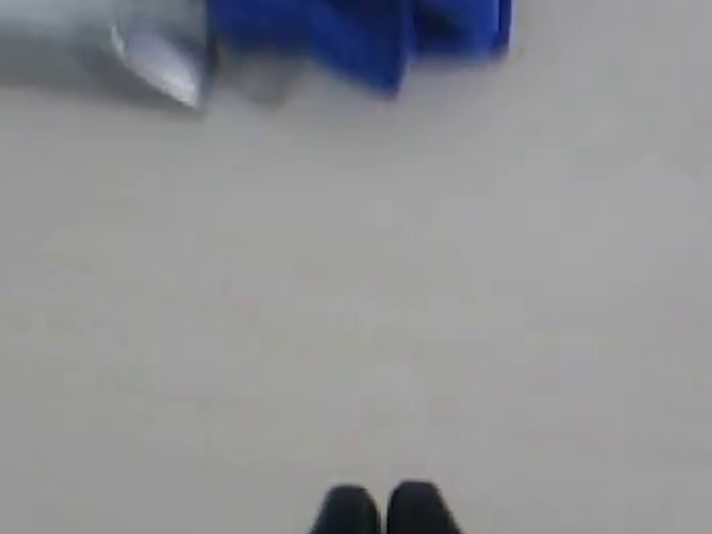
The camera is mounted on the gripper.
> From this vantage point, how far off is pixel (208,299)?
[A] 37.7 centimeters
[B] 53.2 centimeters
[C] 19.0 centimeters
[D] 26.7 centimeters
D
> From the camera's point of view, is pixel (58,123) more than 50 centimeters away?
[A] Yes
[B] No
B
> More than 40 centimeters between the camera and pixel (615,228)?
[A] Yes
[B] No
B
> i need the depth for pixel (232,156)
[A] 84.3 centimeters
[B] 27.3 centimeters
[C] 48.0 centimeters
B
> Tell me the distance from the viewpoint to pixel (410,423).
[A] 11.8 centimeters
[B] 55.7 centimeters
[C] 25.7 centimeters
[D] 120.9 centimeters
C
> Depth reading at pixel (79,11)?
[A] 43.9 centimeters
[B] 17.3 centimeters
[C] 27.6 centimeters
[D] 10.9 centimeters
C
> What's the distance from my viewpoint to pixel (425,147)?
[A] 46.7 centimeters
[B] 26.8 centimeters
B
